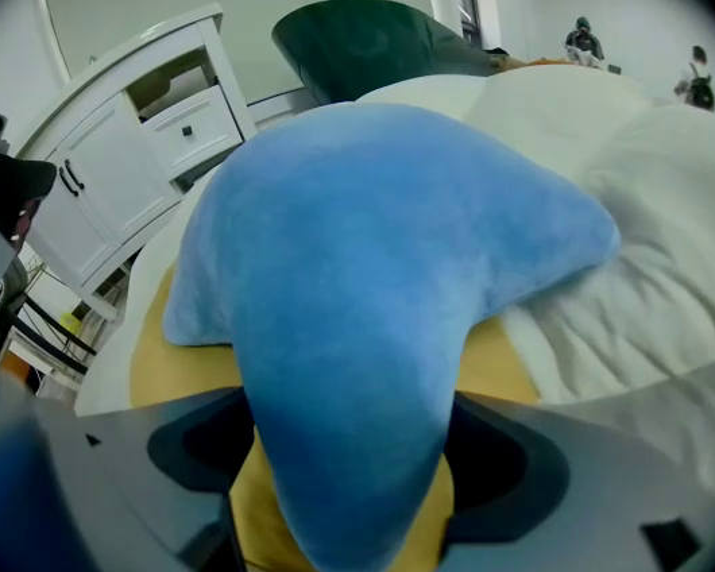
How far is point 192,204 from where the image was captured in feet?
1.052

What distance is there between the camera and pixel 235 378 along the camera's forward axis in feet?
0.446

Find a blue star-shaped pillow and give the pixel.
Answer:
(368,258)

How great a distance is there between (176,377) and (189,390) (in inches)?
0.97

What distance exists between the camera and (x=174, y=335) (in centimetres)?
14.7

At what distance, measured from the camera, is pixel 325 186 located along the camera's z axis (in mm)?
61

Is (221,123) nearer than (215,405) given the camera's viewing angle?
No

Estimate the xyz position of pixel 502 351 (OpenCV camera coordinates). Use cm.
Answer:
(10.6, 4.7, 12.7)

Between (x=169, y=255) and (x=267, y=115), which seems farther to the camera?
(x=267, y=115)

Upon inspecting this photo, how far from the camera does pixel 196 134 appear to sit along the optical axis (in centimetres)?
45.4

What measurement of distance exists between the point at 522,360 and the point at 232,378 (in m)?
0.220

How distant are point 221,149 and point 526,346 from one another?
0.866 metres

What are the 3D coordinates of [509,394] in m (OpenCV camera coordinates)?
(0.102, 0.071, 0.108)

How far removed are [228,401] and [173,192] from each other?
32.52 inches

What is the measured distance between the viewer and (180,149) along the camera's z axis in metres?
0.449

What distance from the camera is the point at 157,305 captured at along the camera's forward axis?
0.192 meters

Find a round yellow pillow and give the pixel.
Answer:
(158, 350)

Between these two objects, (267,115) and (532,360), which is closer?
(532,360)

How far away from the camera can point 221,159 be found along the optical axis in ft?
1.878
